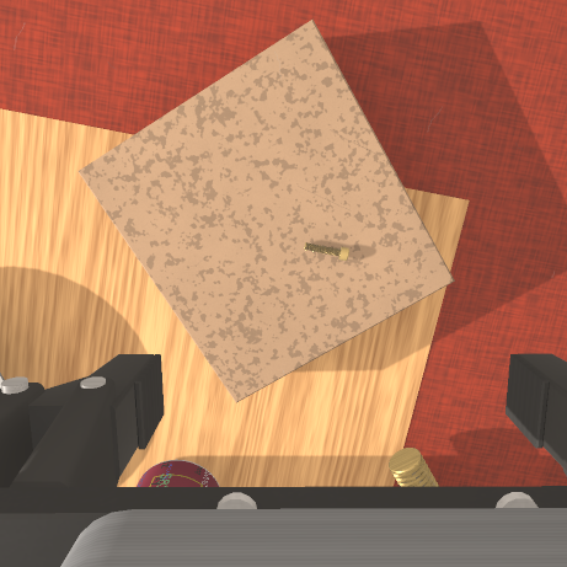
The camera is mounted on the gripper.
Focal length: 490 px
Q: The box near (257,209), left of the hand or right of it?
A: left
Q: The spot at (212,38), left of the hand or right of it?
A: left
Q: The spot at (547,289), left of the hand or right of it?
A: right
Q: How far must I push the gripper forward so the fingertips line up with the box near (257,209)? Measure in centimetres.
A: 11.8 cm
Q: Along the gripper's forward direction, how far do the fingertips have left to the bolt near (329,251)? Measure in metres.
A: 0.114 m
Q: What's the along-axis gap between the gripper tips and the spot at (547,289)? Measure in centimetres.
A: 15.7 cm
